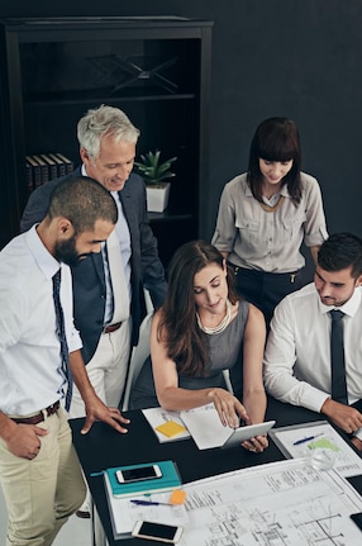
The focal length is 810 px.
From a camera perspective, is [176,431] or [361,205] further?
[361,205]

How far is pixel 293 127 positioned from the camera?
3.60m

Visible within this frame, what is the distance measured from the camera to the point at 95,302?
3.30m

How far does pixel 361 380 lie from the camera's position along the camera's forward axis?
3.20m

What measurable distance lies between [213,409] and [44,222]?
90cm

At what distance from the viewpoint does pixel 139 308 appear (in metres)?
3.66

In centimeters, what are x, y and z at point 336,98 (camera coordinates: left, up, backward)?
(-89, 100, -473)

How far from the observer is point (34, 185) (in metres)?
3.93

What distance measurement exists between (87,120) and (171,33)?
0.82m

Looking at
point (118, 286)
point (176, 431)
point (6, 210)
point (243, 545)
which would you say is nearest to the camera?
point (243, 545)

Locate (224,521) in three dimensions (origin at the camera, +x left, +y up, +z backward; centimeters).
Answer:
(-12, -71, -229)

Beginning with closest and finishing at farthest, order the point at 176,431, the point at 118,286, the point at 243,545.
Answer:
1. the point at 243,545
2. the point at 176,431
3. the point at 118,286

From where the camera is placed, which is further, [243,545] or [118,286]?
[118,286]

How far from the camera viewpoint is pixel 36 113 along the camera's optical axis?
4164 millimetres

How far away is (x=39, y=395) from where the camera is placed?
262cm

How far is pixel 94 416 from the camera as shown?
9.23 ft

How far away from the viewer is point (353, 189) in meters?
4.97

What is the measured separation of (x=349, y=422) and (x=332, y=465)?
0.42 meters

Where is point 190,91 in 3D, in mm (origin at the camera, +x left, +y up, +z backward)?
(-47, 903, -4109)

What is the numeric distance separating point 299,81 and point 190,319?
215 cm

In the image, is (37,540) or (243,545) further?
(37,540)

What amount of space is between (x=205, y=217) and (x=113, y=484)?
6.59 ft

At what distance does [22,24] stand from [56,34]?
7.2 inches
